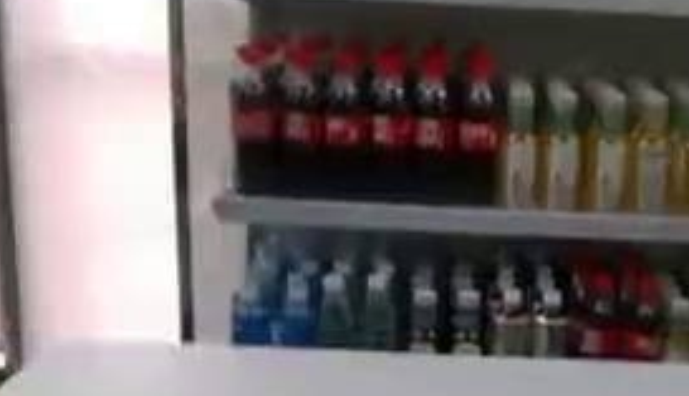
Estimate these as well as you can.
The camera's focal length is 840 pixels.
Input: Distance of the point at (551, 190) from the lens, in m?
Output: Roughly 1.33 metres.
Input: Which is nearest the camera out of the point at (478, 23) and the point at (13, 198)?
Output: the point at (478, 23)
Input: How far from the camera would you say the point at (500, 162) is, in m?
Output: The point at (500, 162) sits about 1.36 metres away.
